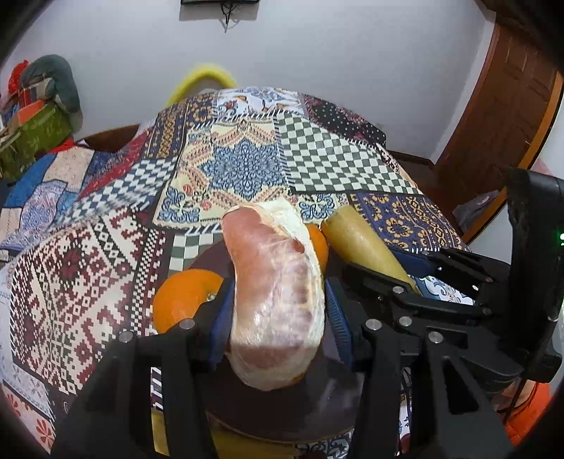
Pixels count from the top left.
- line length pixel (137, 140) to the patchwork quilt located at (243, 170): 27.2 centimetres
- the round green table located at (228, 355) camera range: round green table not found
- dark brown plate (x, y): (282, 413)
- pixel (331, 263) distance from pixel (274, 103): 36.9 centimetres
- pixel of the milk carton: milk carton not found
